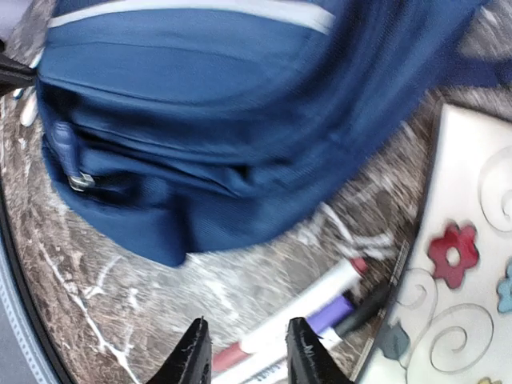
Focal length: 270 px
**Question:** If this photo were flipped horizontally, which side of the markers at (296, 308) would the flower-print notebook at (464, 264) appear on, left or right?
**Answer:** left

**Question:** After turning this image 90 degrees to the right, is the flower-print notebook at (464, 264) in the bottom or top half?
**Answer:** bottom

